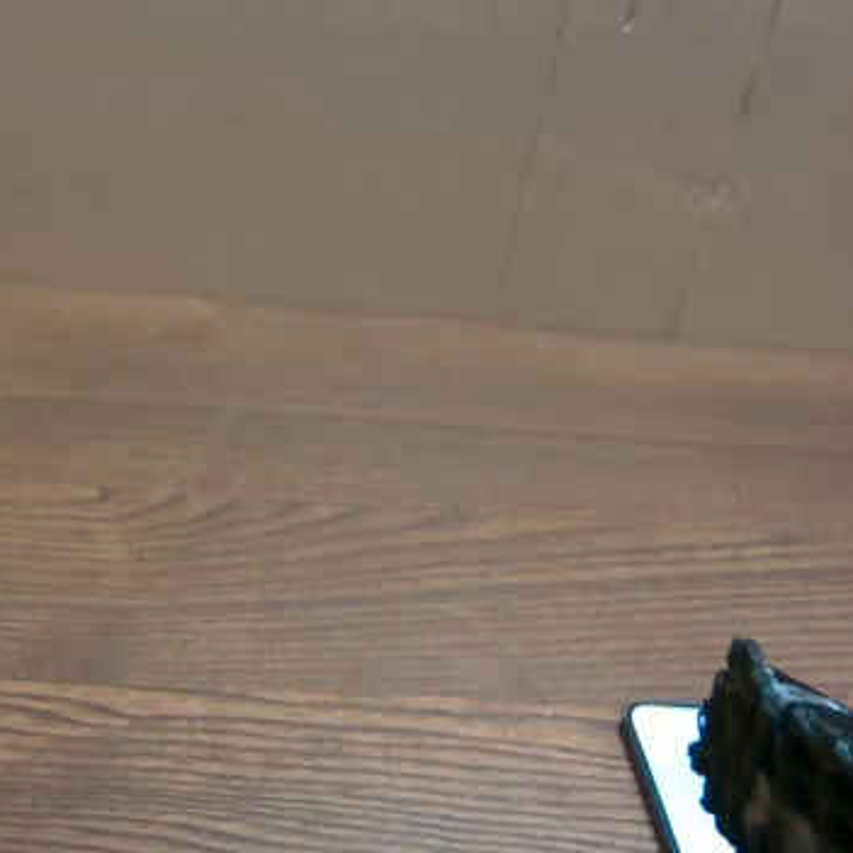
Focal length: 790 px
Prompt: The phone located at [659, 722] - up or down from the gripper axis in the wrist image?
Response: down

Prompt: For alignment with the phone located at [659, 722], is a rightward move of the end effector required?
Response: Yes.

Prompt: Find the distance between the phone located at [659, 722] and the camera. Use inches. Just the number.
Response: 11.8

